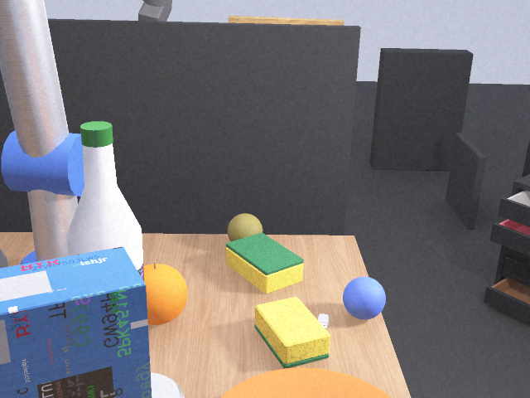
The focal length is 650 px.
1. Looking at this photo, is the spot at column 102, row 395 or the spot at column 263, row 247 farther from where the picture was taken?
Farther: the spot at column 263, row 247
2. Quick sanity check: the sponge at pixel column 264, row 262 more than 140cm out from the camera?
Nope.
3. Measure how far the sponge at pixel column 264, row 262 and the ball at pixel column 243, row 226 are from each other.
Just about 10.1cm.
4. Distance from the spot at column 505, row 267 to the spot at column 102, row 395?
It comes to 201.3cm.
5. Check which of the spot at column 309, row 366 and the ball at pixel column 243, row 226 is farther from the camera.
The more distant is the ball at pixel column 243, row 226.
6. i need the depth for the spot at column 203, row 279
It's roughly 96.0cm from the lens.
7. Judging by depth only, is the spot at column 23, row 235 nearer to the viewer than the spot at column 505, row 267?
Yep.
